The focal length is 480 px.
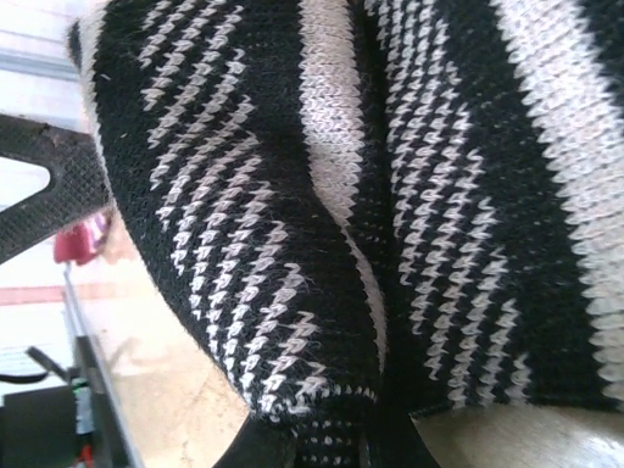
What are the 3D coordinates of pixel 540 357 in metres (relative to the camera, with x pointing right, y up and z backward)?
(0.031, -0.017, -0.064)

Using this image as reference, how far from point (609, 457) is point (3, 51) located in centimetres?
64.6

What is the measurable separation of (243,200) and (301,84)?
0.075 ft

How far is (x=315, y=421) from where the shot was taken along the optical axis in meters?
0.063

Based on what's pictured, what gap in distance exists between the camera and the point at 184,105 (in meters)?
0.079

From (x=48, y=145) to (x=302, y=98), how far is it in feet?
0.208

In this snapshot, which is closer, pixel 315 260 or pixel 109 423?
pixel 315 260

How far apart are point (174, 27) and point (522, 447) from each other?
89 mm

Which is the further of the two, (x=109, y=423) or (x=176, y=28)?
(x=109, y=423)

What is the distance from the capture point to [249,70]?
80mm

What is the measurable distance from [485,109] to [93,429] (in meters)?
0.387

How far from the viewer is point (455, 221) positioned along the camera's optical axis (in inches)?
2.90

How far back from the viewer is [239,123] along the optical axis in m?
0.080

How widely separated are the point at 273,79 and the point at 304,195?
0.83 inches

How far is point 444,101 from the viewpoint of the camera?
7.6 cm

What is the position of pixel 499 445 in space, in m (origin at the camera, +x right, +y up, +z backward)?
(0.031, -0.035, -0.079)

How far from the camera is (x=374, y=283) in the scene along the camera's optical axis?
0.074 m

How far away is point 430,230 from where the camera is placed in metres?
0.076

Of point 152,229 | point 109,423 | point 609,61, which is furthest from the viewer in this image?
point 109,423

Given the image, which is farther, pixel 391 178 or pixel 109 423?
pixel 109 423

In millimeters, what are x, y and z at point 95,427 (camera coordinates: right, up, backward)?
(-159, -141, -358)

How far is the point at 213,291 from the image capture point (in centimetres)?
7.1

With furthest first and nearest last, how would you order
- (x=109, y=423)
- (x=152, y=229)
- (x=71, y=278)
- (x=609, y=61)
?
(x=71, y=278), (x=109, y=423), (x=152, y=229), (x=609, y=61)
